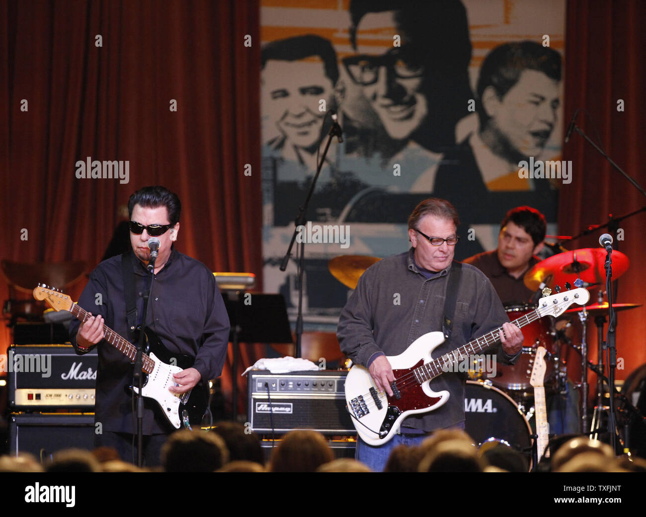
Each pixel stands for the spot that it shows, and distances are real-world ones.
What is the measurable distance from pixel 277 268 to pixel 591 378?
3.85 metres

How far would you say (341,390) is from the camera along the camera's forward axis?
16.5ft

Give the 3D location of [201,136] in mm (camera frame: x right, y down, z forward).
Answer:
(-1397, -1399, 8375)

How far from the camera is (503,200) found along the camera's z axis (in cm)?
870

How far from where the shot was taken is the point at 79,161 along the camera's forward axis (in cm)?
823

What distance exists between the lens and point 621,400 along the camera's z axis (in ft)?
21.0

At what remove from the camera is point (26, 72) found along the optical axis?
8156 mm

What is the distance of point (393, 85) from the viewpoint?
869cm

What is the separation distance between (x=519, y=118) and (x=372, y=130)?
1.77 m

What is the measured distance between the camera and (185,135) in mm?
8367

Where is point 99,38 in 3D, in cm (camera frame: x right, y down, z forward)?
(-251, -247, 817)

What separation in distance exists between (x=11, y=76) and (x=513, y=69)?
5.81 m

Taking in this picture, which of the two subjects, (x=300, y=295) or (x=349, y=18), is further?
(x=349, y=18)

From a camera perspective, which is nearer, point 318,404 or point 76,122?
point 318,404

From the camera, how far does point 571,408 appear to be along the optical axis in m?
6.36

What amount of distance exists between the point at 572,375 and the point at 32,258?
6.28 metres

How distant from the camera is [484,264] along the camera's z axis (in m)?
6.66

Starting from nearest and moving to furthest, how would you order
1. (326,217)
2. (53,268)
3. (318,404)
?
(318,404), (53,268), (326,217)

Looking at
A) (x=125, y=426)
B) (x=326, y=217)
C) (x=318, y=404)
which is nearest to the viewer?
(x=125, y=426)

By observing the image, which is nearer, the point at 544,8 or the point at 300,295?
the point at 300,295

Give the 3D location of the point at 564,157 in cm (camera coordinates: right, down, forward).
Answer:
(284, -119, 856)

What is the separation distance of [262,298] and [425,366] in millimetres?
2179

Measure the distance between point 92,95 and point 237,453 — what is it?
680 cm
